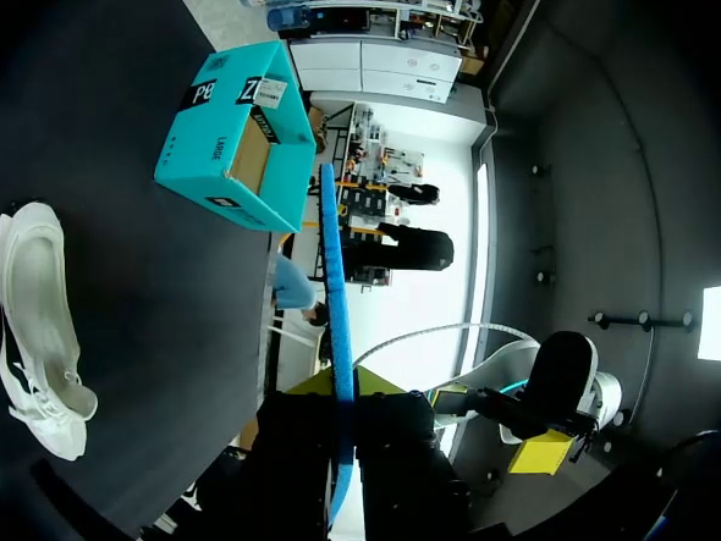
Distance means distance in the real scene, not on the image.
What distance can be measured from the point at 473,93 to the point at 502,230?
2042 mm

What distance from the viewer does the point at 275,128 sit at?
0.61 m

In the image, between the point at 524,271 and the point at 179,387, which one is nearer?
the point at 179,387

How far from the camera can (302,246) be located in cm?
328.8

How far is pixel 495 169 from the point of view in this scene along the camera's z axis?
3042 millimetres

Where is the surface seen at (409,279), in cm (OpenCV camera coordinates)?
(62.0, 10.7, 319.5)

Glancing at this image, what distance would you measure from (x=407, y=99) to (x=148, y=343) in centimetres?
354.6

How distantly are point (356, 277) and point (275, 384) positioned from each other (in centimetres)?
187.2

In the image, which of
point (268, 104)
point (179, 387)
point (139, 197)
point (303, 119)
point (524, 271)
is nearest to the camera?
point (139, 197)

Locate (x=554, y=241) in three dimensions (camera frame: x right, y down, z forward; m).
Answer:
(2.356, -0.347, 2.474)

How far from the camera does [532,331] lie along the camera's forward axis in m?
2.69

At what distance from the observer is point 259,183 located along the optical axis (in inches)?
26.90

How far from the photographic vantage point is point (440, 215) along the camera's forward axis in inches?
131.09

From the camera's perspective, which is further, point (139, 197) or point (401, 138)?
point (401, 138)

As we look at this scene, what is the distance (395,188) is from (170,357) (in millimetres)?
2440

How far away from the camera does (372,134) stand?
320.6 centimetres

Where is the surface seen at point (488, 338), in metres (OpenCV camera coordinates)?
(1.598, 0.850, 2.865)

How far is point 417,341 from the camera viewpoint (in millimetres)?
3138

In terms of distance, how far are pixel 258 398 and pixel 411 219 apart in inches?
114.02

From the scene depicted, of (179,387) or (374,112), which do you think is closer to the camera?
(179,387)

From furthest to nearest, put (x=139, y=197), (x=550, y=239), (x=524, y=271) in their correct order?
(x=524, y=271), (x=550, y=239), (x=139, y=197)

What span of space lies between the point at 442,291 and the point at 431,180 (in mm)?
1542

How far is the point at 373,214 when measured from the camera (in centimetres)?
281.4
